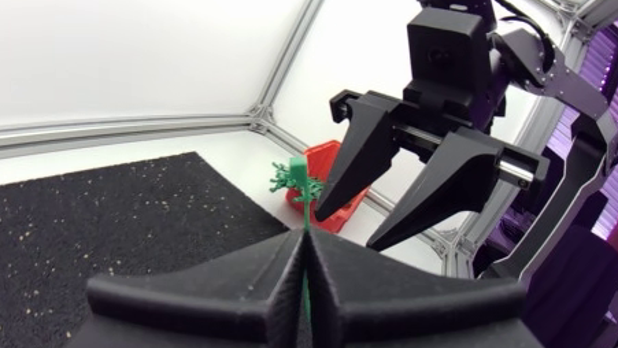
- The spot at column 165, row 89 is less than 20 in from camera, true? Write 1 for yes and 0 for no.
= 0
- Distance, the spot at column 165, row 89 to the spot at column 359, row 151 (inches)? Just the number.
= 22.9
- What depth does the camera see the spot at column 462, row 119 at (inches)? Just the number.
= 6.7
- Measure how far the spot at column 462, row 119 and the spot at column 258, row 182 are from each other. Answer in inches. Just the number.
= 21.4
